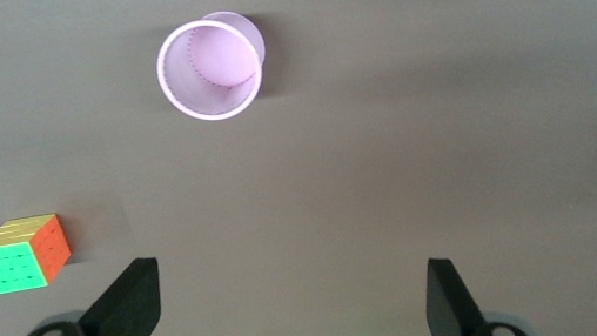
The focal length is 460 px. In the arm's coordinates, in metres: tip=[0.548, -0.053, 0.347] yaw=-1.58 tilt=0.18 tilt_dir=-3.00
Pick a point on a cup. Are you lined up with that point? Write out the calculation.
Cup: pixel (209, 60)
Spot straight below the gripper: (303, 88)
Error right in the picture ≈ -0.098 m
Error up in the picture ≈ 0.035 m
Picture right, in the arm's axes = (cos(yaw), sin(yaw)) = (cos(-1.58), sin(-1.58)) = (-0.009, -1.000)
Picture up, in the arm's axes = (-sin(yaw), cos(yaw)) = (1.000, -0.009)
Move = error right × picture right + error up × picture up = -0.098 × (-0.009, -1.000) + 0.035 × (1.000, -0.009) = (0.036, 0.098) m
Target = tip + move = (0.548, -0.053) + (0.036, 0.098) = (0.584, 0.045) m
Distance to move = √(0.036² + 0.098²) = 0.104 m
Lined up (within 0.02 m)? 0.104 ≥ 0.02, so no
